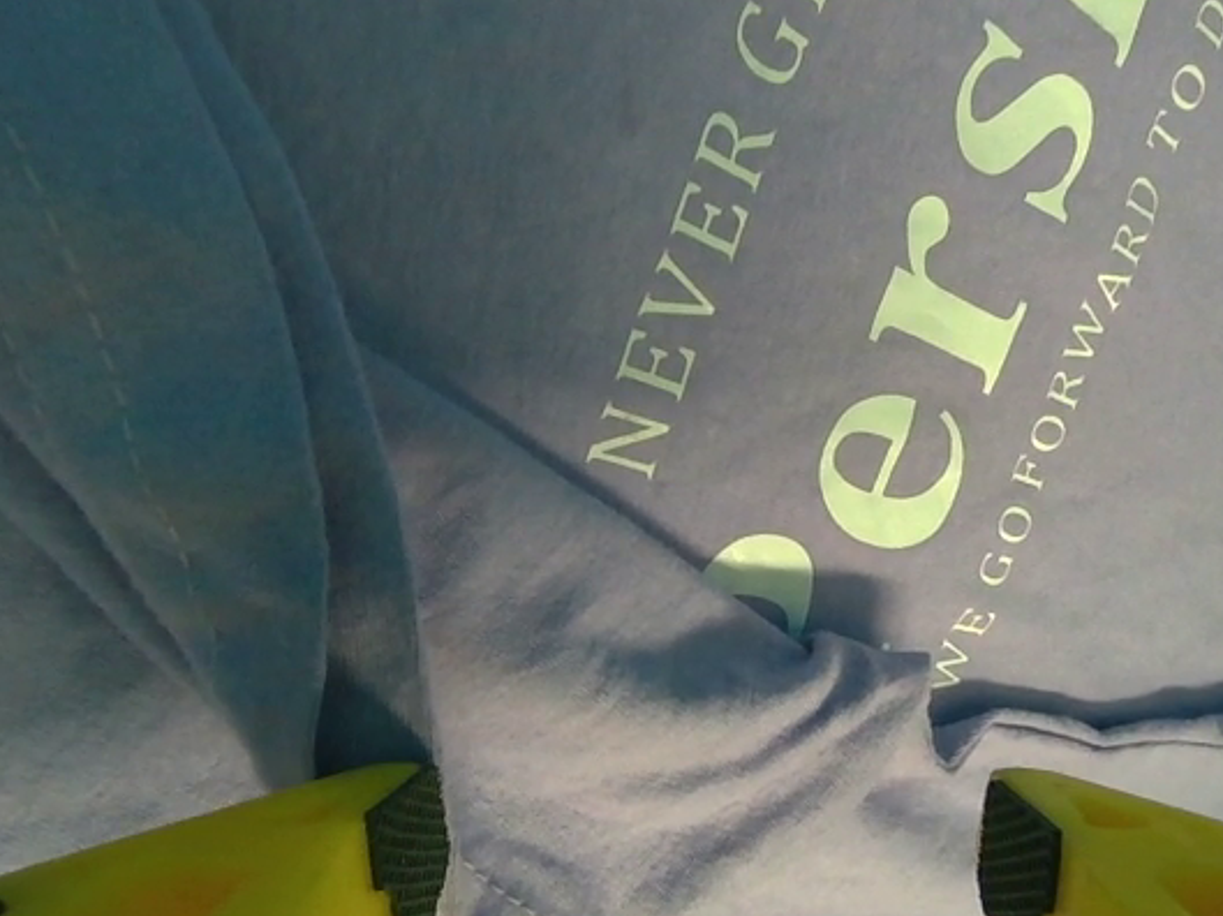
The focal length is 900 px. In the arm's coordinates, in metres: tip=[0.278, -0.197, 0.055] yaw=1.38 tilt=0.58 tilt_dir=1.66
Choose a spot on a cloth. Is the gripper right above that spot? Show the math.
Cloth: at (264, 558)
Where the gripper would land: (578, 678)
Error right in the image ≈ -0.035 m
Error up in the image ≈ 0.027 m
Image right, in the arm's axes = (cos(yaw), sin(yaw)) = (cos(1.38), sin(1.38)) = (0.190, 0.982)
Image up, in the arm's axes = (-sin(yaw), cos(yaw)) = (-0.982, 0.190)
Move = error right * image right + error up * image up = -0.035 * (0.190, 0.982) + 0.027 * (-0.982, 0.190) = (-0.033, -0.029) m
New position = tip + move = (0.278, -0.197) + (-0.033, -0.029) = (0.245, -0.226) m
Distance to move = sqrt((-0.033)^2 + (-0.029)^2) = 0.044 m
Lined up (within 0.02 m)? 0.044 >= 0.02, so no
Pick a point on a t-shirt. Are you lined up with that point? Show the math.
T-shirt: at (962, 281)
Where the gripper would land: (578, 678)
Error right in the image ≈ 0.074 m
Error up in the image ≈ 0.047 m
Image right, in the arm's axes = (cos(yaw), sin(yaw)) = (cos(1.38), sin(1.38)) = (0.190, 0.982)
Image up, in the arm's axes = (-sin(yaw), cos(yaw)) = (-0.982, 0.190)
Move = error right * image right + error up * image up = 0.074 * (0.190, 0.982) + 0.047 * (-0.982, 0.190) = (-0.032, 0.082) m
New position = tip + move = (0.278, -0.197) + (-0.032, 0.082) = (0.246, -0.115) m
Distance to move = sqrt((-0.032)^2 + 0.082^2) = 0.088 m
Lined up (within 0.02 m)? 0.088 >= 0.02, so no
